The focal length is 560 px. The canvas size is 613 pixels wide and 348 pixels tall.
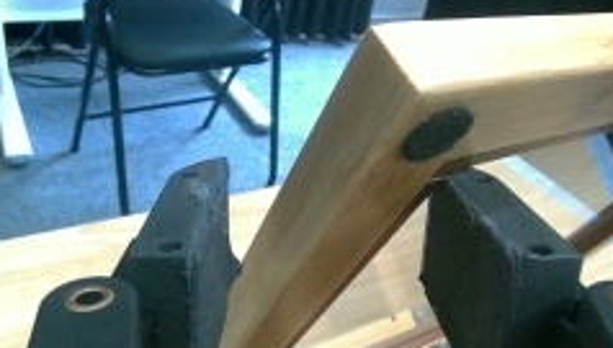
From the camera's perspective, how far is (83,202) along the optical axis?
1.357 metres

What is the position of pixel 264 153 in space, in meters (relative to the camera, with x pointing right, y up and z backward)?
(-0.128, 0.060, -1.656)

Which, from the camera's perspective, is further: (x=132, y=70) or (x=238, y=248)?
(x=132, y=70)

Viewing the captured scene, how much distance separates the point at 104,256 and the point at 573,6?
130.8 centimetres

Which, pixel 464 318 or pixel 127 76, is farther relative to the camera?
pixel 127 76

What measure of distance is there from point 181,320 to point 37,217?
1.358 metres

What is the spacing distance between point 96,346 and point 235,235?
41.8 cm

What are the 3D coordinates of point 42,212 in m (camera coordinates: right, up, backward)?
(-0.630, -0.092, -1.297)

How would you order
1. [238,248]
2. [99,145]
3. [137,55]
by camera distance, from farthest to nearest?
[99,145] > [137,55] > [238,248]

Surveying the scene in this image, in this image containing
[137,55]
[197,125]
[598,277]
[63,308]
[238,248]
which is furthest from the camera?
[197,125]

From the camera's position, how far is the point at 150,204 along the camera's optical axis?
1385 mm

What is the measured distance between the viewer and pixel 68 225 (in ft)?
4.209

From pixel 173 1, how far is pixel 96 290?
141.0 centimetres

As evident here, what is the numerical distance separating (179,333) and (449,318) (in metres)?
0.045

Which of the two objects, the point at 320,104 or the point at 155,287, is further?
the point at 320,104

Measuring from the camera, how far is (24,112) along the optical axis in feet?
5.321

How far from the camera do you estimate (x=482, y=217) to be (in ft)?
0.278

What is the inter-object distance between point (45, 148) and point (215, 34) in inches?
24.23

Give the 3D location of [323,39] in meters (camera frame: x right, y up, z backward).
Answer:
(0.069, 0.584, -2.468)

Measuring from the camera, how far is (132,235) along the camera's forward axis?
0.451 meters

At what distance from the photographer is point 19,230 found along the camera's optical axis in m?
1.238

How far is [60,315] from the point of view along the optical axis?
65mm

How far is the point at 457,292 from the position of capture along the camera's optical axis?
92 millimetres
